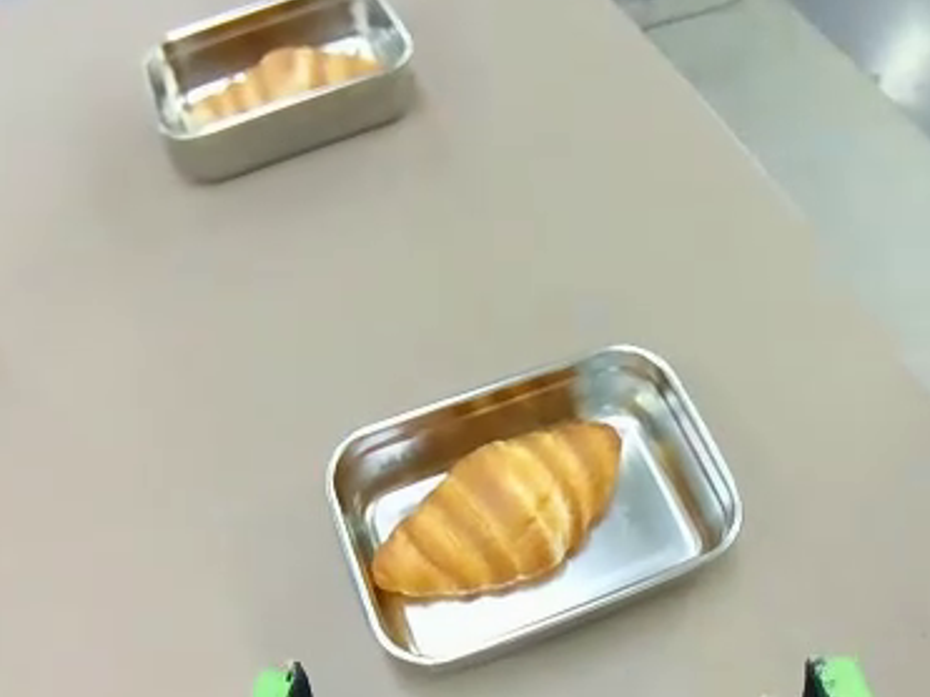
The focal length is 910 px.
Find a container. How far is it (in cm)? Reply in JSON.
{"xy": [675, 512], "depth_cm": 47.9}
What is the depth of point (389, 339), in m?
0.542
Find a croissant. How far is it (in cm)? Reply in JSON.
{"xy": [520, 505], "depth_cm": 43.5}
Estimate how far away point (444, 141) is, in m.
0.626
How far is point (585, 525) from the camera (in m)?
0.456
